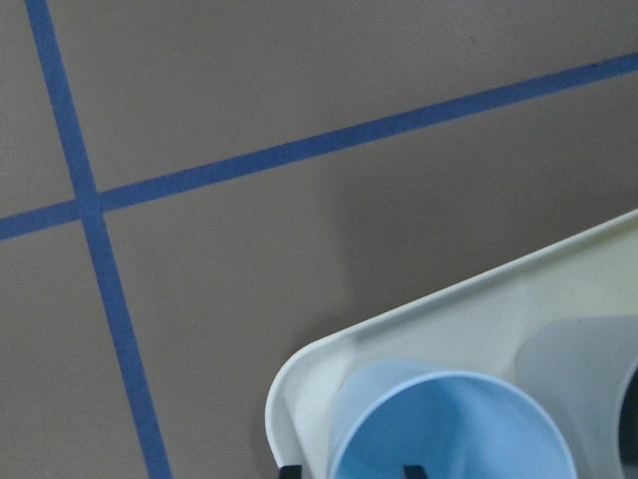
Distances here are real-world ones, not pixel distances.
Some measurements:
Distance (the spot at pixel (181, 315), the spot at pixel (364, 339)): 3.4 inches
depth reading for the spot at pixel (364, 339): 8.6 inches
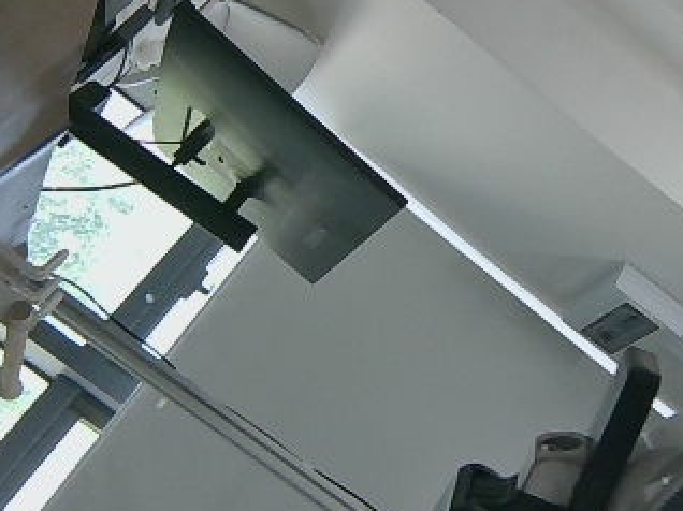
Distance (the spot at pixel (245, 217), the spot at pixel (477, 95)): 49.7 inches
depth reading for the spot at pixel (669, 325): 104.6 inches
